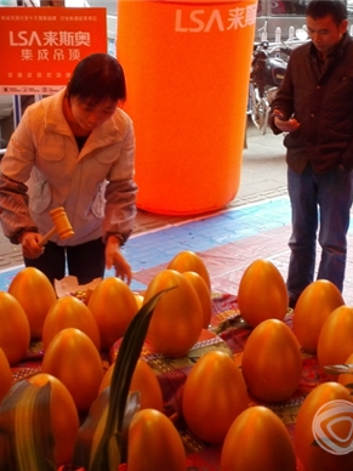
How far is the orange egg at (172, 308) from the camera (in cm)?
144.3
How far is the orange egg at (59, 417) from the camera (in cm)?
118.8
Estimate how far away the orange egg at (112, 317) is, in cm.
154.4
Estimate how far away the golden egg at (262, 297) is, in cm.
161.8
